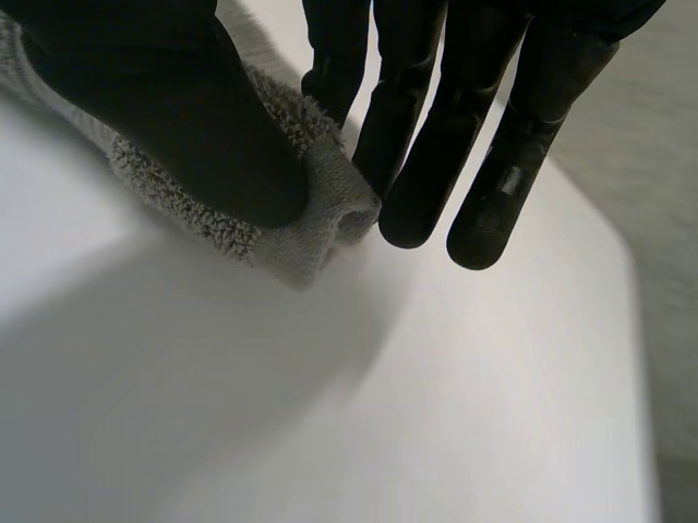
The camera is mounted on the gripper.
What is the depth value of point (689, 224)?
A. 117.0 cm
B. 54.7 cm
B
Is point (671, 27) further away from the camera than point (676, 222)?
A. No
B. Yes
A
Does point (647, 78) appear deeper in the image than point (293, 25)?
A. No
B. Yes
B
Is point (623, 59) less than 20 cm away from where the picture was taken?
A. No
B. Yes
A
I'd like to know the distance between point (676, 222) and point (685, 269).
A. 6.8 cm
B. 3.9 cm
A
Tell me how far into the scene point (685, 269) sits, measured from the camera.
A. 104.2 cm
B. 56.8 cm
B
